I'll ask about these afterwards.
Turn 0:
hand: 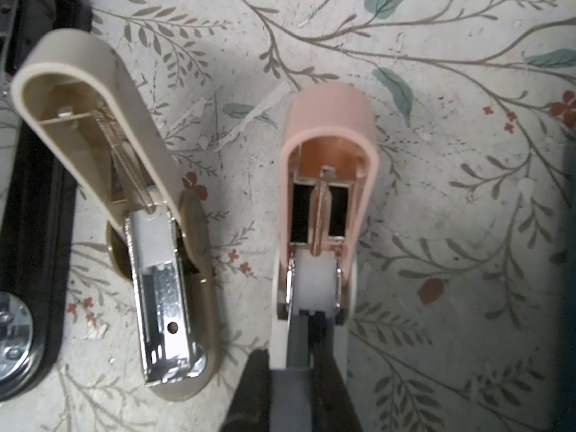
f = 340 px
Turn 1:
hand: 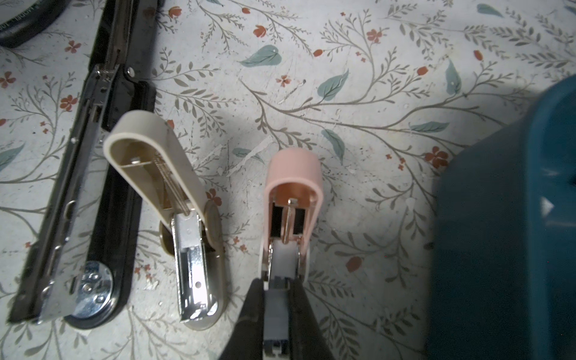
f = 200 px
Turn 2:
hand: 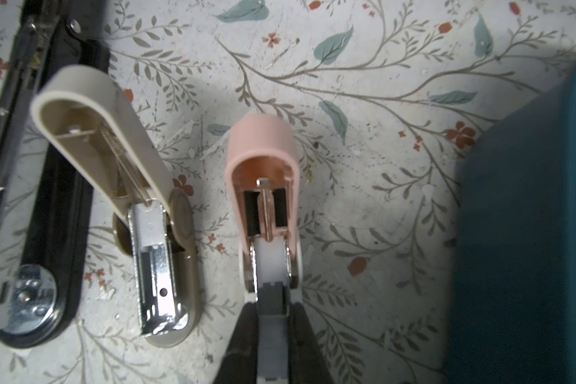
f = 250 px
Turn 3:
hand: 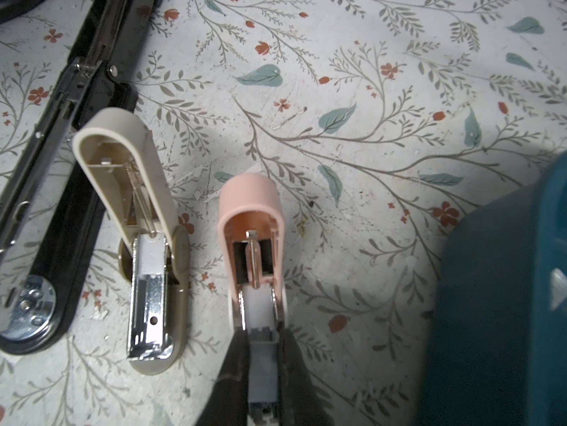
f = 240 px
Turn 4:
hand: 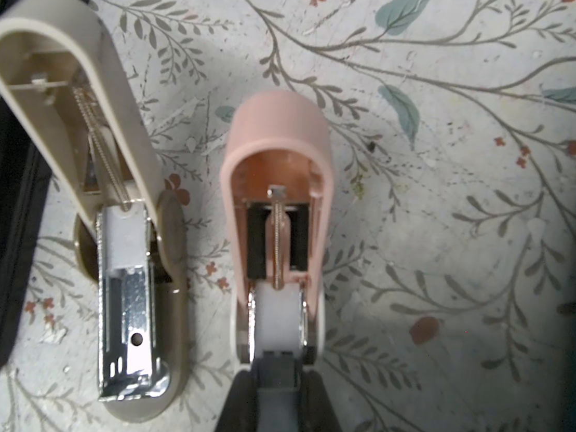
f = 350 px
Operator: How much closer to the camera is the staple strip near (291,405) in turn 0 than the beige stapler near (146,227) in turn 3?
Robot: 37 millimeters
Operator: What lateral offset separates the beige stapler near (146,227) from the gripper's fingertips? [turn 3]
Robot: 55 millimeters left
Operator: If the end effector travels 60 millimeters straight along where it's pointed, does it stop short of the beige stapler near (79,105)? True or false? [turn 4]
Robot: false
